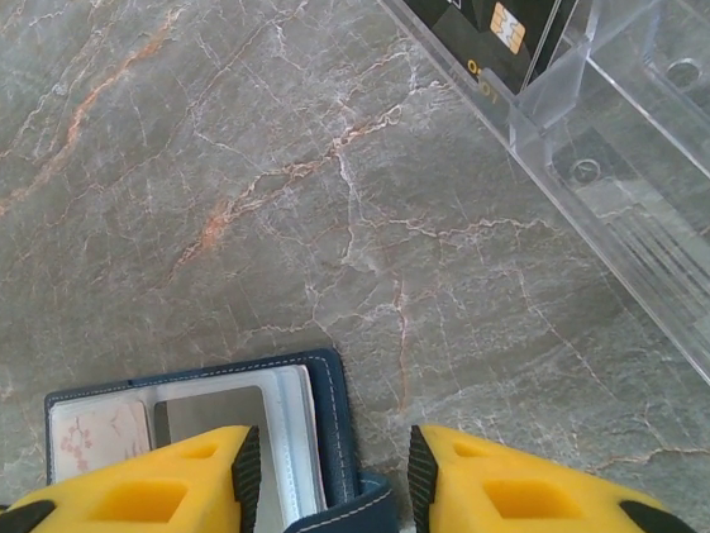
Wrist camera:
<question>How far does the hand have to reach forward to get level with the dark chip card at 480,0? (in cm)</question>
<answer>~7.1cm</answer>
<question>how far left right up down to get on the dark chip card at 480,0
(in cm)</question>
<answer>right by 3.7cm and up by 7.8cm</answer>
